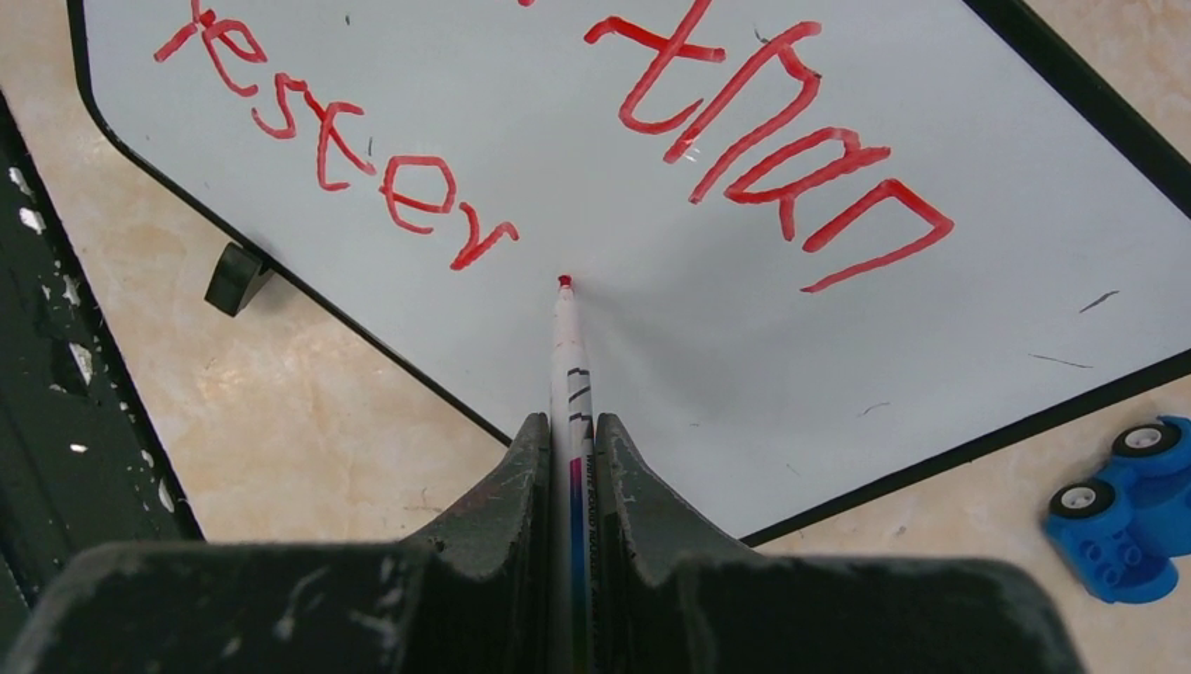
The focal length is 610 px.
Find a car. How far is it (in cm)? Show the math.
Location: (1117, 514)
Edge pixels: (1117, 437), (1117, 603)
Apparent size = 603 − 437 = 166 px
Actual size ≈ 8.5 cm
Distance = focal length × actual size ÷ apparent size = 610 × 8.5 ÷ 166 = 31.2 cm
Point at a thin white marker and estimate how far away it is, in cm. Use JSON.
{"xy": [568, 351], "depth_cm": 15.3}
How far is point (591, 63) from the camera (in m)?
0.140
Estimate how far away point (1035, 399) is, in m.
0.150
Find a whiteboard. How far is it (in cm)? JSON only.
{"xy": [871, 365], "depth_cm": 16.2}
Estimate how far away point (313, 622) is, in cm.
3.2
